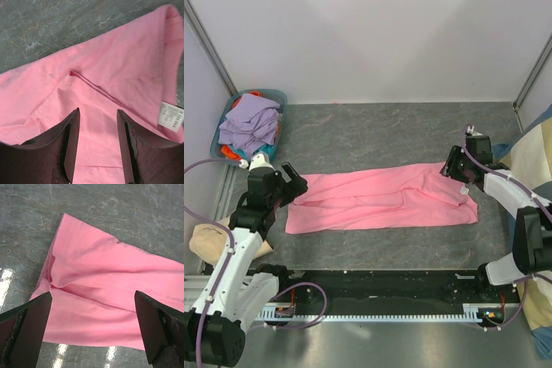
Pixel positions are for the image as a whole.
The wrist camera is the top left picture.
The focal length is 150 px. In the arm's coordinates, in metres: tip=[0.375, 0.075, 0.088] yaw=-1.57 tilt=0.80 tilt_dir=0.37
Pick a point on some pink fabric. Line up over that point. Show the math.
Pink fabric: at (105, 65)
Spot straight below the gripper: (114, 101)
Error right in the picture ≈ -0.010 m
Error up in the picture ≈ 0.049 m
Picture right, in the arm's axes = (cos(yaw), sin(yaw)) = (cos(-1.57), sin(-1.57)) = (0.001, -1.000)
Picture up, in the arm's axes = (-sin(yaw), cos(yaw)) = (1.000, 0.001)
Move = error right * picture right + error up * picture up = -0.010 * (0.001, -1.000) + 0.049 * (1.000, 0.001) = (0.049, 0.010) m
Target = tip + move = (0.375, 0.075) + (0.049, 0.010) = (0.424, 0.085) m
Distance to move = sqrt(0.049^2 + 0.010^2) = 0.050 m
Lined up before the move (within 0.02 m)? 0.050 >= 0.02, so no
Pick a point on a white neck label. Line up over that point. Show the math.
White neck label: at (172, 116)
Spot straight below the gripper: (114, 101)
Error right in the picture ≈ 0.075 m
Error up in the picture ≈ -0.016 m
Picture right, in the arm's axes = (cos(yaw), sin(yaw)) = (cos(-1.57), sin(-1.57)) = (0.001, -1.000)
Picture up, in the arm's axes = (-sin(yaw), cos(yaw)) = (1.000, 0.001)
Move = error right * picture right + error up * picture up = 0.075 * (0.001, -1.000) + (-0.016) * (1.000, 0.001) = (-0.016, -0.075) m
Target = tip + move = (0.375, 0.075) + (-0.016, -0.075) = (0.359, 0.000) m
Distance to move = sqrt((-0.016)^2 + (-0.075)^2) = 0.077 m
Lined up before the move (within 0.02 m)? 0.077 >= 0.02, so no
